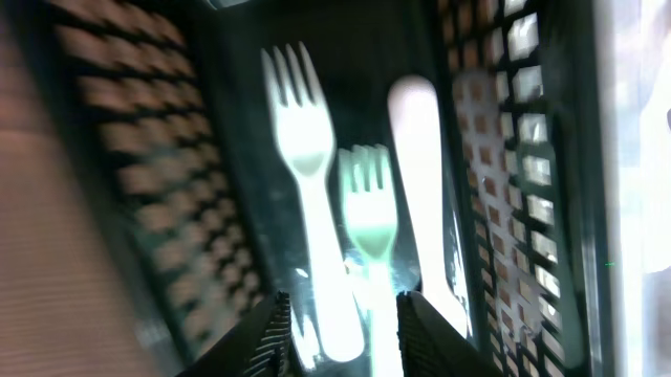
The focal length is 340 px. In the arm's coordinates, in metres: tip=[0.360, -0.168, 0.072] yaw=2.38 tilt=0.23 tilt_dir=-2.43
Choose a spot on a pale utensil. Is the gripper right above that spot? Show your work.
Pale utensil: pixel (299, 111)
Going straight down, the gripper lands at: (332, 222)
Gap right in the picture ≈ -0.016 m
Gap up in the picture ≈ 0.054 m
Picture right, in the arm's axes = (cos(yaw), sin(yaw)) = (cos(2.38), sin(2.38)) = (-0.724, 0.690)
Picture up, in the arm's axes = (-sin(yaw), cos(yaw)) = (-0.690, -0.724)
Move = gap right × picture right + gap up × picture up = -0.016 × (-0.724, 0.690) + 0.054 × (-0.690, -0.724) = (-0.026, -0.050) m
New position = tip + move = (0.360, -0.168) + (-0.026, -0.050) = (0.334, -0.218) m
Length of the move = √((-0.026)² + (-0.050)²) = 0.056 m
Lined up (within 0.02 m)? 0.056 ≥ 0.02, so no
